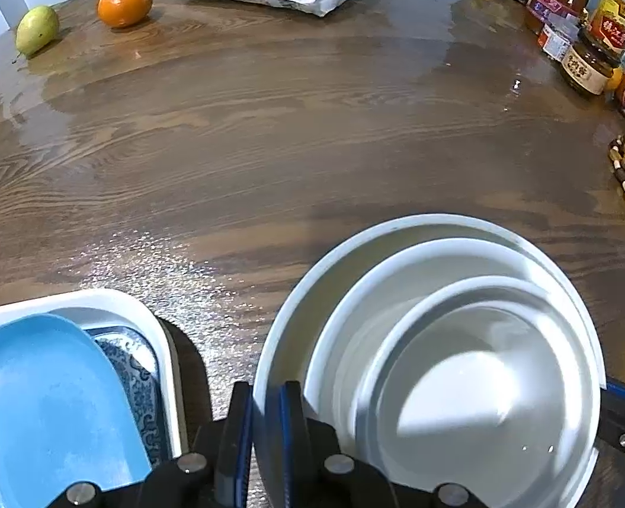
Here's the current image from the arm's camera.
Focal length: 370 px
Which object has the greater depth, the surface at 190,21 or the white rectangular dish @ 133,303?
the surface at 190,21
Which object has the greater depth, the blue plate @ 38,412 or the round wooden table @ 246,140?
the round wooden table
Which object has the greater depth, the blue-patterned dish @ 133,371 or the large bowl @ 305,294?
the blue-patterned dish
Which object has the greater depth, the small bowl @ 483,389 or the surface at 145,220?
the surface at 145,220
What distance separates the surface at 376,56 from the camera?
About 0.282 meters.
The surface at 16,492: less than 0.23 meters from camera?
Yes
